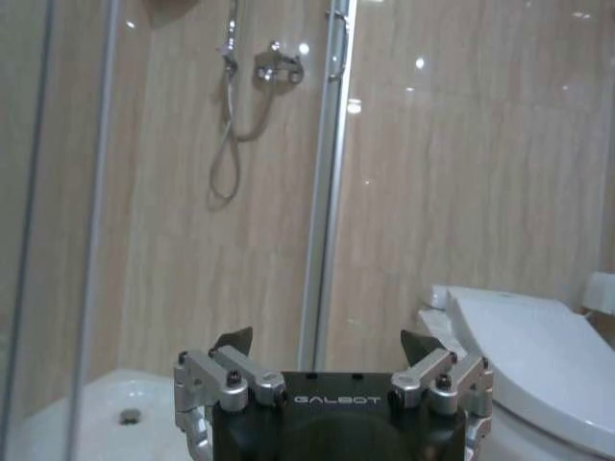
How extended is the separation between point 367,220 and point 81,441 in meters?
1.157

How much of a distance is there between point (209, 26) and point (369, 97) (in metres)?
0.751

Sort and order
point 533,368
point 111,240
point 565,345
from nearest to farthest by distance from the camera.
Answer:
point 533,368
point 565,345
point 111,240

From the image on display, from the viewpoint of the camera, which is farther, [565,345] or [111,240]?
[111,240]

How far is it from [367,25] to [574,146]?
0.959 m

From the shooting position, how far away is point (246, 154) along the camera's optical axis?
1.363 m

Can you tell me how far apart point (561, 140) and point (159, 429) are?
1.813 metres

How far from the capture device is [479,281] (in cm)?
131.4

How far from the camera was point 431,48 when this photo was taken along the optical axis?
4.442 feet

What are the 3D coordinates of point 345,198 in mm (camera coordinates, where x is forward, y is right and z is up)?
(1339, 140, 111)

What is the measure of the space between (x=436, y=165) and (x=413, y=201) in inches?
5.98

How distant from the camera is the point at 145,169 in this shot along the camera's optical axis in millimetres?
1362

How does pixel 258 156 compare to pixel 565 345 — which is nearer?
pixel 565 345

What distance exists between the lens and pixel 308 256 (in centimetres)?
89.9

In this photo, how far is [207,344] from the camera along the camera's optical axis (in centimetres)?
133.7

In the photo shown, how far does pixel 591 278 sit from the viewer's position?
123.4cm

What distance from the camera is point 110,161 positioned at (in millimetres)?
1200

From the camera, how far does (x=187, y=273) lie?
1344mm

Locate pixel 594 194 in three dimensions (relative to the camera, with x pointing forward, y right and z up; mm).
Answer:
(1311, 1183, 120)

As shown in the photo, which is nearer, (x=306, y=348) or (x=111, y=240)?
(x=306, y=348)

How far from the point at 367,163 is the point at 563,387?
876 millimetres

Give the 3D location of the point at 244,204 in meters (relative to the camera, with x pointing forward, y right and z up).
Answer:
(1.352, -0.293, 0.093)

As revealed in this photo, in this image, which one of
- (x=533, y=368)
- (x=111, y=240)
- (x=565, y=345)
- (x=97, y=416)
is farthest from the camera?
(x=111, y=240)
